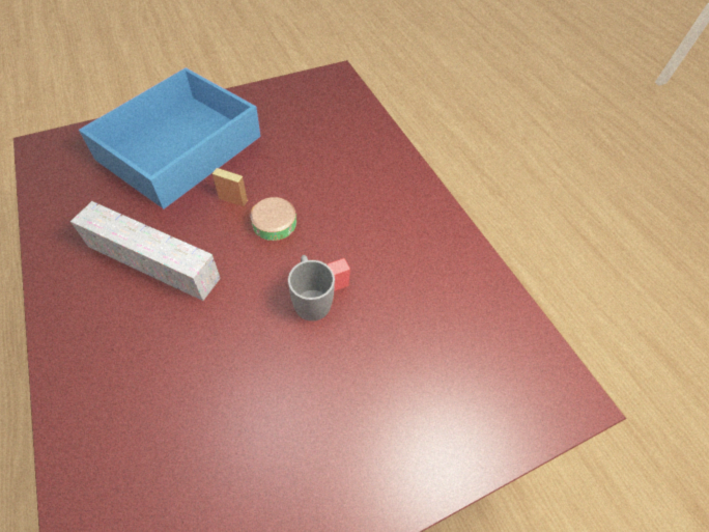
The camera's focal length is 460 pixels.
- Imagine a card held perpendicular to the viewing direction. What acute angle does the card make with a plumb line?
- Around 56°
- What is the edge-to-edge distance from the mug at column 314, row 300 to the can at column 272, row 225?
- Around 3 in
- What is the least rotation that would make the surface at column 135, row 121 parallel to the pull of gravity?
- Around 0°
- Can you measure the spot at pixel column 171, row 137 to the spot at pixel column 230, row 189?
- Around 10 in
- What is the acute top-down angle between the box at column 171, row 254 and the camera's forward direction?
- Around 70°
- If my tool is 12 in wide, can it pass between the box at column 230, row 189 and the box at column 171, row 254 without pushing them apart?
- No
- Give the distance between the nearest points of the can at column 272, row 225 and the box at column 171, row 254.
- Around 4 in
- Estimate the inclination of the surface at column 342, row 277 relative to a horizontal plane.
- Around 89°
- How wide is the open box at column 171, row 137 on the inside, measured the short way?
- Around 8 in
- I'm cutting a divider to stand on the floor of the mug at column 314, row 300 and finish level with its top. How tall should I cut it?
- Around 3 in
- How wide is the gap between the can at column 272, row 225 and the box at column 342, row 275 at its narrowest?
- Around 5 in
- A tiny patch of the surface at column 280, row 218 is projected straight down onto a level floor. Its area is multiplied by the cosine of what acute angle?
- Around 0°
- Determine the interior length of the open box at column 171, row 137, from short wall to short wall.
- Around 10 in
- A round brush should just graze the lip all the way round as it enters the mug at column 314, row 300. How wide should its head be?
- Around 3 in
